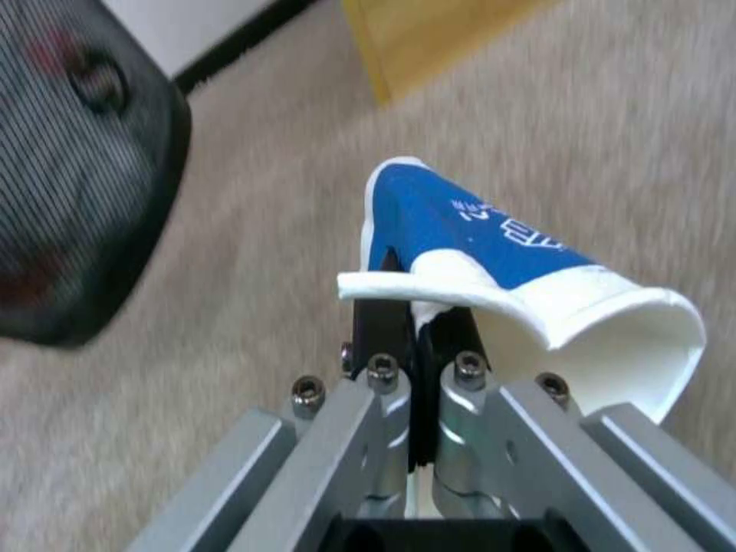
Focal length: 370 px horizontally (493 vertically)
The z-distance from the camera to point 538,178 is 251 mm.
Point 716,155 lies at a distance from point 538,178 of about 89 mm.
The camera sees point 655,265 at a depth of 182 mm.
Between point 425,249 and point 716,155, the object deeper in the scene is point 716,155.
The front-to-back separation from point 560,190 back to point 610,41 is 60 mm.
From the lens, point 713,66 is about 234 mm away.
